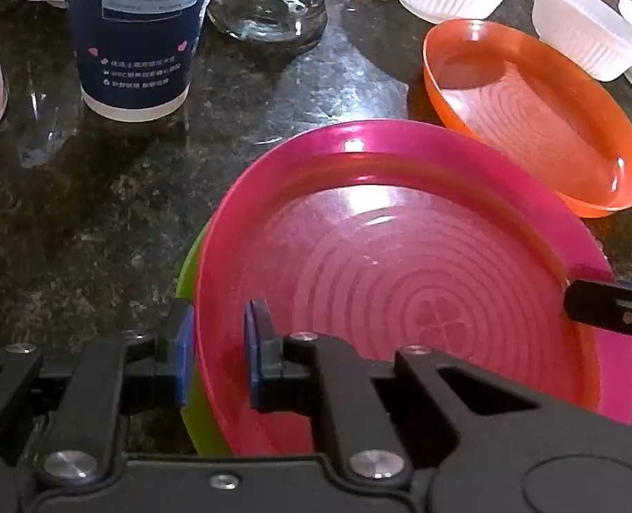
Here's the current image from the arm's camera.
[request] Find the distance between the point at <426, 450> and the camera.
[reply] 8.2 cm
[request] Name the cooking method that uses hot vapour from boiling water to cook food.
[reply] Steaming.
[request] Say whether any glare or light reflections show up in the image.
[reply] Yes, on the plates and countertop.
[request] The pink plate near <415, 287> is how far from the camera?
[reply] 20.6 cm
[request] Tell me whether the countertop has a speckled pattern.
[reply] Yes, it does.
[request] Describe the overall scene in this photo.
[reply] Brightly coloured plates rest on a dark, speckled countertop, with a cup, a clear glass item and white ridged containers near the top edge. Black gripper fingers reach in from the bottom of the view, with another dark piece at the right edge.
